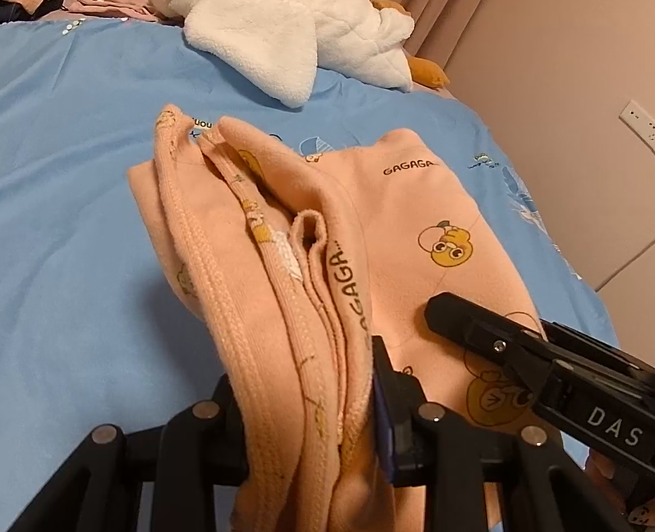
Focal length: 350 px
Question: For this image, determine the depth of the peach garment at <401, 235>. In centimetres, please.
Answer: 16.7 centimetres

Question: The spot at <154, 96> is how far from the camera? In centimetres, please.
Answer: 40.5 centimetres

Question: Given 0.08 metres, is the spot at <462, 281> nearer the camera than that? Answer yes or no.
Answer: no

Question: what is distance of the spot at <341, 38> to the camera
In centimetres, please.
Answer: 52.6 centimetres

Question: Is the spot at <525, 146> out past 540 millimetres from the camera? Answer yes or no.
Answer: yes

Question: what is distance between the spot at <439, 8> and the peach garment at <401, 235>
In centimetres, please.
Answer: 153.8 centimetres

